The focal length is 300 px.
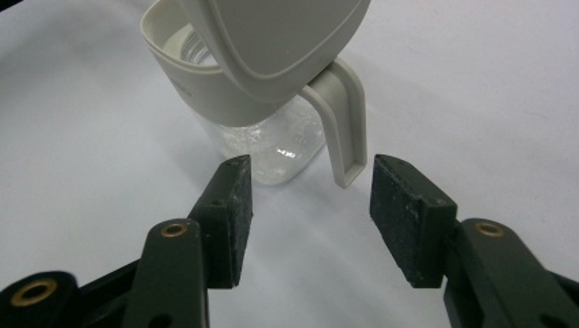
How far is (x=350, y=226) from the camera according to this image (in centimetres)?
17.5

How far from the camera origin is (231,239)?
0.074 m

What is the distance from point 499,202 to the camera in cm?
16.6

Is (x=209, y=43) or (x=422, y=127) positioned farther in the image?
(x=422, y=127)

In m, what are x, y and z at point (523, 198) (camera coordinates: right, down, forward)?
(0.131, 0.020, 0.164)

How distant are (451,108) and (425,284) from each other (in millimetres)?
165

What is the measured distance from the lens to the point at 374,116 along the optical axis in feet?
0.698

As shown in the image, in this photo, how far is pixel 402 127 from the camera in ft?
0.667

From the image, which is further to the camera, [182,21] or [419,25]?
[419,25]

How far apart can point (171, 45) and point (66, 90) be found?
0.221 metres

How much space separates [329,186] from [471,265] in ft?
0.432

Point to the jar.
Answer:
(273, 130)

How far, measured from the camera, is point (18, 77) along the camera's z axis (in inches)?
12.84

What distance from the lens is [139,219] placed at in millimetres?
205

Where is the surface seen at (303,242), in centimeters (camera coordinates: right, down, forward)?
(0.9, 4.7, 17.5)

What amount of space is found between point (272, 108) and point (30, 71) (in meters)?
0.349

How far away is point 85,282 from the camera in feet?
0.618

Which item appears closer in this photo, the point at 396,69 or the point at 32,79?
the point at 396,69
